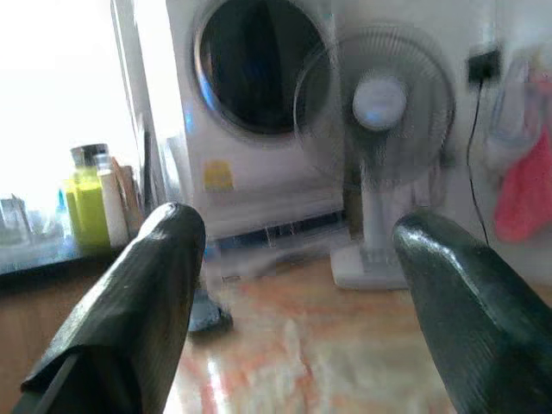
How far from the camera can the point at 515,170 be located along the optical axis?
80.7cm

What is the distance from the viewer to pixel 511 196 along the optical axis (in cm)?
81.3

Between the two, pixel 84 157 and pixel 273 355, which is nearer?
pixel 273 355

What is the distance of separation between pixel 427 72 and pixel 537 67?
10.12 inches

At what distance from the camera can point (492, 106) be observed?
83.3 centimetres

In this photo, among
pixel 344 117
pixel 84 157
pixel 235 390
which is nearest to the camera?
pixel 235 390

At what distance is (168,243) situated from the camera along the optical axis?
0.260ft

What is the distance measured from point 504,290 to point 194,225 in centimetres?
7.1

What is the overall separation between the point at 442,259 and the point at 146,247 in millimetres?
65

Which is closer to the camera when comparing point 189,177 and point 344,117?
point 344,117

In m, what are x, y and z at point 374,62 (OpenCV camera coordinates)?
(0.197, -0.294, 0.722)

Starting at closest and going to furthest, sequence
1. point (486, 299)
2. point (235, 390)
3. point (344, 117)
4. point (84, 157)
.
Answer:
point (486, 299), point (235, 390), point (344, 117), point (84, 157)

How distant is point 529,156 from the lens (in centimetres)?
78.6

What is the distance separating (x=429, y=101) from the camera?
0.74 meters

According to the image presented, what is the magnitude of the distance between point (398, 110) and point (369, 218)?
0.929 feet

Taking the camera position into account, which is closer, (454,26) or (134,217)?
(454,26)

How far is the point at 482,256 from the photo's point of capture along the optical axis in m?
0.07

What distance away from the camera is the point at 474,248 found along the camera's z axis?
74 mm

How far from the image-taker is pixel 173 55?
920 mm

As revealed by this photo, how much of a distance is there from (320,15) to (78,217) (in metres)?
0.93

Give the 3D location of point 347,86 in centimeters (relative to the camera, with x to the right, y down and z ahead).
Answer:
(14.3, -24.9, 73.6)

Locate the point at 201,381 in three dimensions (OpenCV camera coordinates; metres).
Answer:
(-0.113, 0.258, 0.513)

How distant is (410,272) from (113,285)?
7.3 centimetres
